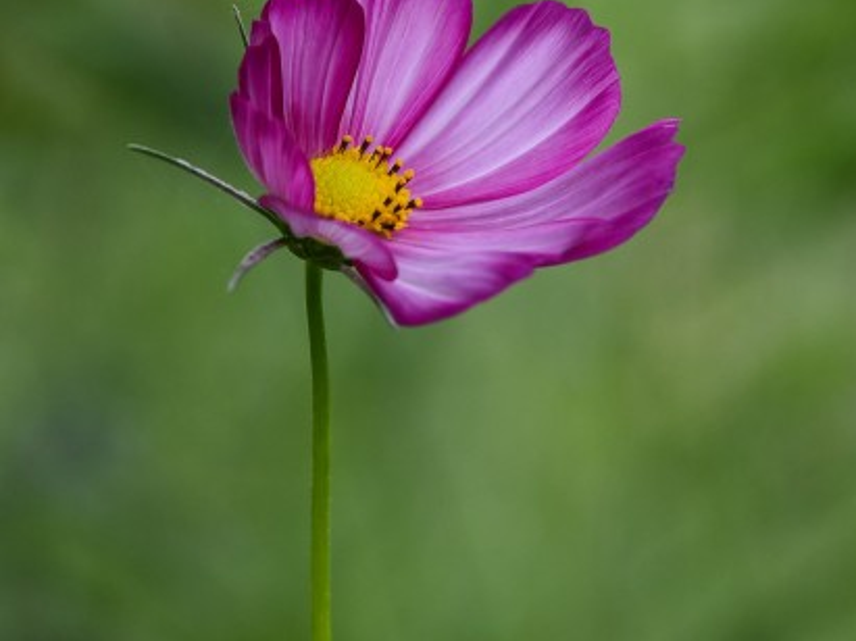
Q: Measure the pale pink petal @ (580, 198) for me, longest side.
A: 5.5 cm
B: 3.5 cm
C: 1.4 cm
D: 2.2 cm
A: B
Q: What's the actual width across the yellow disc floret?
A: 1.5 cm
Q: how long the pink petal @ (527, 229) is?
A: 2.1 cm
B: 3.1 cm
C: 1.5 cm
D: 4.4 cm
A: D
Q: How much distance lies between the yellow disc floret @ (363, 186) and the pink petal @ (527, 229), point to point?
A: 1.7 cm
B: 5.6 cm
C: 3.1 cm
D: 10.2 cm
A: C
